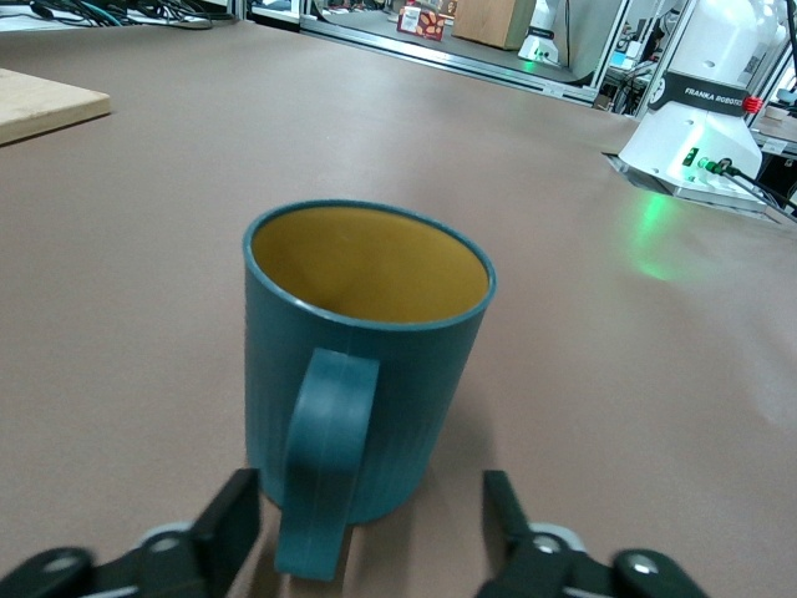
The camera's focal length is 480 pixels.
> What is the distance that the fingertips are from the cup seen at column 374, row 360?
Roughly 0.063m
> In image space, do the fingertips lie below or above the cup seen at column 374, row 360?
Below
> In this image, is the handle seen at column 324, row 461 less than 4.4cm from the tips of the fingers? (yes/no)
No
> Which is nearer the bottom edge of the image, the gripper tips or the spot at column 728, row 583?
The spot at column 728, row 583
